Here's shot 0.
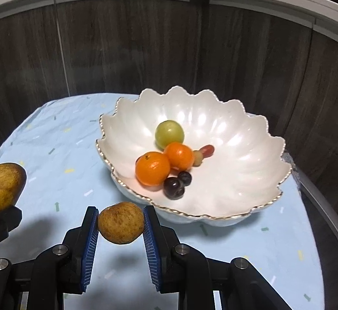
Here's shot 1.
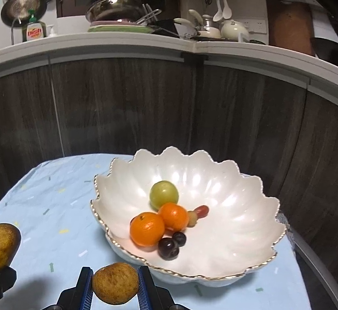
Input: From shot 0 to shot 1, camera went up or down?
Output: up
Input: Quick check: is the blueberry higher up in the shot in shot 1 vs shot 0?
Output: no
